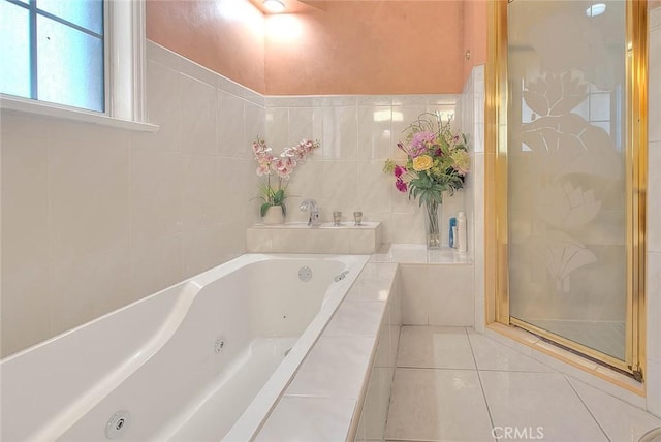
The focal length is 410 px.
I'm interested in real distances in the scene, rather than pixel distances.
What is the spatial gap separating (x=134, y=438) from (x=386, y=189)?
223 cm

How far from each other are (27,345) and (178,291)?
57cm

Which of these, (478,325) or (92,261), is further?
(478,325)

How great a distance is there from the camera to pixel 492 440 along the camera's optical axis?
4.40 ft

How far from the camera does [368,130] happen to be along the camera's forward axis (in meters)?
3.00

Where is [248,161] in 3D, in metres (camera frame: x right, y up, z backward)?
(-0.54, 0.39, -2.75)

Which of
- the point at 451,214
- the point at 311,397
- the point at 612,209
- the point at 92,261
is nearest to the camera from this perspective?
the point at 311,397

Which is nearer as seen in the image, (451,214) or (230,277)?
(230,277)

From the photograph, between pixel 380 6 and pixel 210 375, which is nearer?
pixel 210 375

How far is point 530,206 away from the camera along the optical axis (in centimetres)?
212

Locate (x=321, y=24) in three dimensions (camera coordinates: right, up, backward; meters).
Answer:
(-0.06, 1.44, -3.02)

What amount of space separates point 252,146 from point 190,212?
0.90m

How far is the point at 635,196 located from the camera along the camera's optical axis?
5.13 feet

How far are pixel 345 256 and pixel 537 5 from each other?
1646 mm

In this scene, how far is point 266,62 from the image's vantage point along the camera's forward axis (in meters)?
3.08

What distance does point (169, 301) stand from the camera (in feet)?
5.40

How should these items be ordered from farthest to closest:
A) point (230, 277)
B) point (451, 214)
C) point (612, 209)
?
point (451, 214), point (230, 277), point (612, 209)

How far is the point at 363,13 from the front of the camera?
2.98 m

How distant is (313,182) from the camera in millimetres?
3062

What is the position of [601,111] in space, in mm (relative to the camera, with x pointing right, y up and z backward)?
(1128, 458, -1725)

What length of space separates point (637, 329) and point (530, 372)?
0.45 metres

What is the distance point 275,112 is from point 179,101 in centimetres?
119

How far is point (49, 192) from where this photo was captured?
1.26 m
